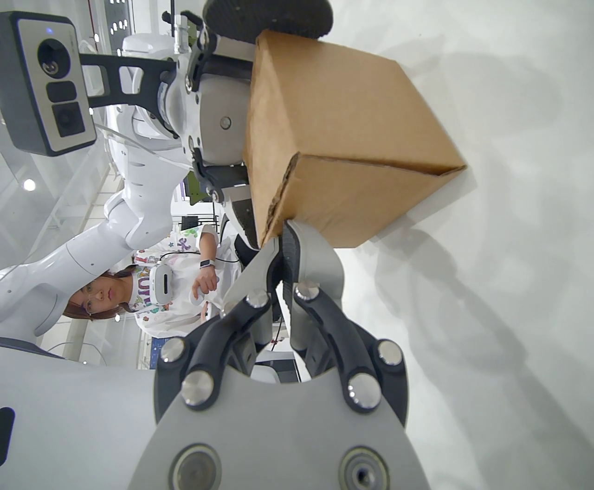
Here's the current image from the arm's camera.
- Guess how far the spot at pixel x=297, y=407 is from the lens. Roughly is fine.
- 2 in
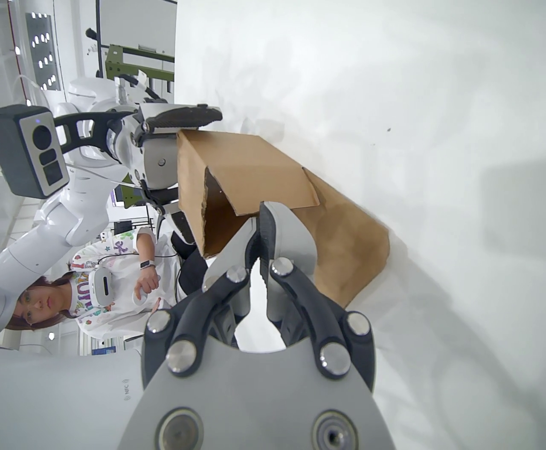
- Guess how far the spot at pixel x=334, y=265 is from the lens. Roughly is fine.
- 6 in
